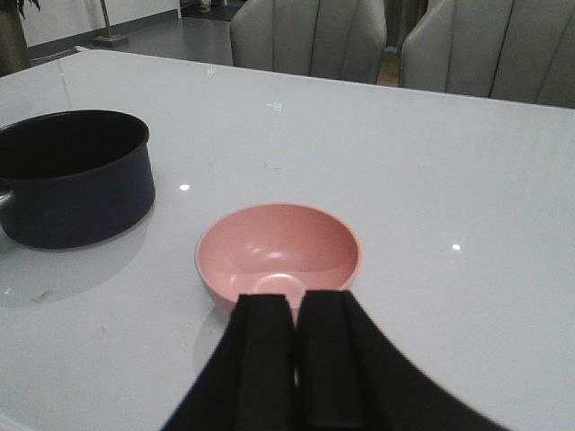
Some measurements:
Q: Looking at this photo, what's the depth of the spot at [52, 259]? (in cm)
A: That's 43.9cm.
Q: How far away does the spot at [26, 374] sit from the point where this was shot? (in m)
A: Estimated at 0.329m.
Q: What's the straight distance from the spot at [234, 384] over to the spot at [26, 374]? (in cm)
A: Roughly 31.9cm in a straight line.
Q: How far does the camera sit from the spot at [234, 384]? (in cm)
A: The depth is 8.3cm.
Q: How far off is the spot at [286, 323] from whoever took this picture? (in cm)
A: Somewhere near 10.2cm.
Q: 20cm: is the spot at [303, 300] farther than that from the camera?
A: no
